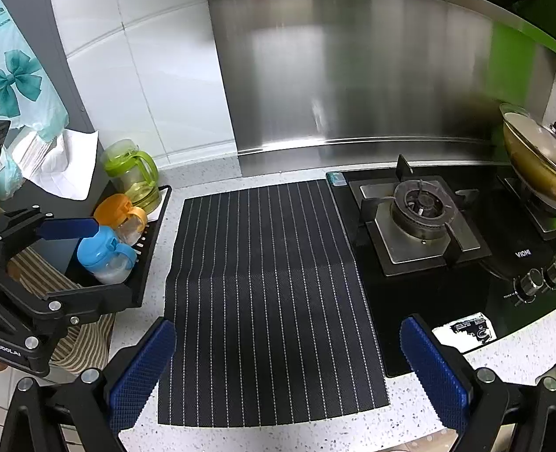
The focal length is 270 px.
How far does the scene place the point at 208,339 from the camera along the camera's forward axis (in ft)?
1.140

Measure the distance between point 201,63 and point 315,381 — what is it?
53.1 cm

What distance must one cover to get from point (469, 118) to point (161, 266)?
75.1 centimetres

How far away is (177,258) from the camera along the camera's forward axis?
17.75 inches

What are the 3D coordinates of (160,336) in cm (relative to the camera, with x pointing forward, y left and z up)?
(8.9, 4.4, -4.0)

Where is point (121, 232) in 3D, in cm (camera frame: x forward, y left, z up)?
(45.6, 29.8, -0.9)

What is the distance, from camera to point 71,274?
1.159ft

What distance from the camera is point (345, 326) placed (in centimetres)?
34.1

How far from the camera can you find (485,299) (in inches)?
12.67

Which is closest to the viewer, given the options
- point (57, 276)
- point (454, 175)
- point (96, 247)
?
point (57, 276)

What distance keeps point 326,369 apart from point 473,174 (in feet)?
1.868

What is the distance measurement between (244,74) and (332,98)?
0.174 meters

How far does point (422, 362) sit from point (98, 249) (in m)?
0.450

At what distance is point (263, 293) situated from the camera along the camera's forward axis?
1.278ft

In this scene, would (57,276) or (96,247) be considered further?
(96,247)

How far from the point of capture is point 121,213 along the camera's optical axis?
0.431m

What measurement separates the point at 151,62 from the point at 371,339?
1.898ft

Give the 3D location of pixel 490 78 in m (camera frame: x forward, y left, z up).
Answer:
(0.412, -0.490, 0.359)

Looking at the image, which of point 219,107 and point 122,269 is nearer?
point 122,269

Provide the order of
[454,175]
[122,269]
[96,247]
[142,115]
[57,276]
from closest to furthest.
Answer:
[57,276] < [96,247] < [122,269] < [142,115] < [454,175]

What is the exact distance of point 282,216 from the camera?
0.495 metres

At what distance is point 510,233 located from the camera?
1.308 feet

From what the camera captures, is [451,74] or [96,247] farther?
[451,74]
